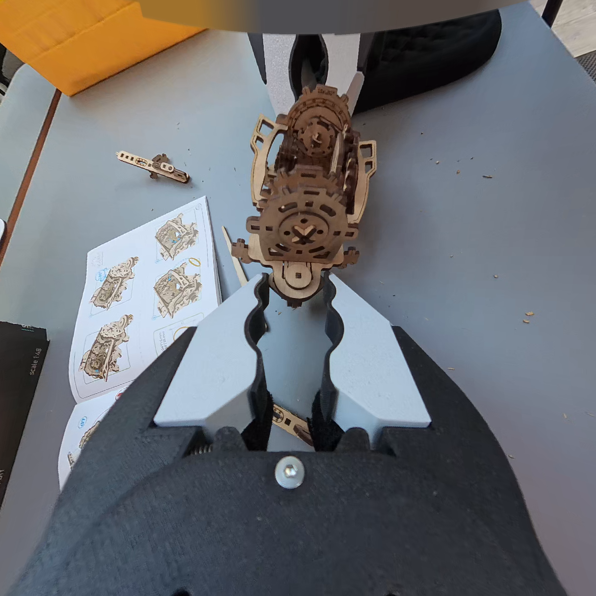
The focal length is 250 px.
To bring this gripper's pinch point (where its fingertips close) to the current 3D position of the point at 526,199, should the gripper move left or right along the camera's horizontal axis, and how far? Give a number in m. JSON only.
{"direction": "right", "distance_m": 0.144}

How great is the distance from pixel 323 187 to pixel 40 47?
51.2cm

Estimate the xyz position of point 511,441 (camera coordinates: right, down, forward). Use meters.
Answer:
(0.105, 0.071, 0.123)

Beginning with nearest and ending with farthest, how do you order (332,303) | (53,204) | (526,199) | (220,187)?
(332,303), (526,199), (220,187), (53,204)

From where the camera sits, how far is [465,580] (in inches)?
1.49

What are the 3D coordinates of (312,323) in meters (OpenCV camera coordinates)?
(0.010, 0.017, 0.170)

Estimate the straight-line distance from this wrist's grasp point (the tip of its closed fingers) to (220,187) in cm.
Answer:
14.5

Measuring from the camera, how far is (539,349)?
0.432 ft

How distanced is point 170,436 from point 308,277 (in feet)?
0.310

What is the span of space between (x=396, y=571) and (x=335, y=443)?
0.110m

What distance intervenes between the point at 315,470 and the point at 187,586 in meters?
0.025

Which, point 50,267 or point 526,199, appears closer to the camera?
point 526,199

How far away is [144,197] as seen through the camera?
264 millimetres

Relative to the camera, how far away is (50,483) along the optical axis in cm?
18.6

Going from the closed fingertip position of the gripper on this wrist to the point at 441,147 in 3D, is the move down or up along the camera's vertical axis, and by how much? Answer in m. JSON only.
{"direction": "up", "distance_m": 0.097}

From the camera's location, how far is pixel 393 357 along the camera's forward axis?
0.081 meters

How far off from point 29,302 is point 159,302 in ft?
0.577

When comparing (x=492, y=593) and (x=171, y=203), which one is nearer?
(x=492, y=593)

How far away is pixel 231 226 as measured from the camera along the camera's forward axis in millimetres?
219

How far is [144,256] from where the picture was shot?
234 mm

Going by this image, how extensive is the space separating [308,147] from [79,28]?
434 millimetres

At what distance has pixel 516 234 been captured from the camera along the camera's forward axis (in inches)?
6.00

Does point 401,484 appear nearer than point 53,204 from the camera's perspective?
Yes

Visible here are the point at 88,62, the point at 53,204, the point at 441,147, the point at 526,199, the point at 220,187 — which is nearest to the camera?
the point at 526,199

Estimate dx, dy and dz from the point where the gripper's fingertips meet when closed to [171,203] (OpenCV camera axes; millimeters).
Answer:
(-126, -80, 97)

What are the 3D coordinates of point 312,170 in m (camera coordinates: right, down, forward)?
(0.006, -0.053, 0.104)

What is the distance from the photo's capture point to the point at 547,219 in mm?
150
